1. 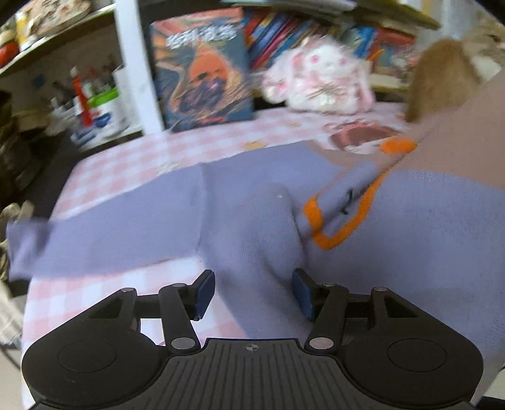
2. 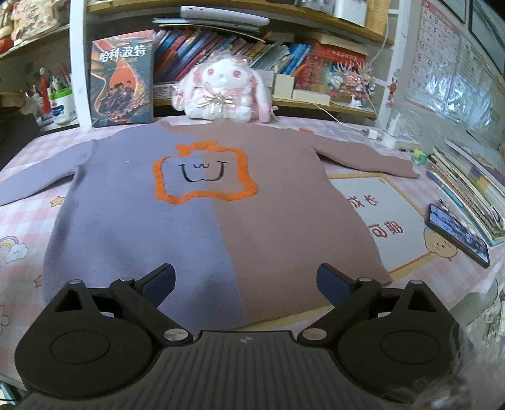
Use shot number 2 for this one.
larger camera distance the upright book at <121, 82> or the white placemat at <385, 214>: the upright book
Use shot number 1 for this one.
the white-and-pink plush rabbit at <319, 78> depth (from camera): 400mm
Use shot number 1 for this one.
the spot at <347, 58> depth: 377mm
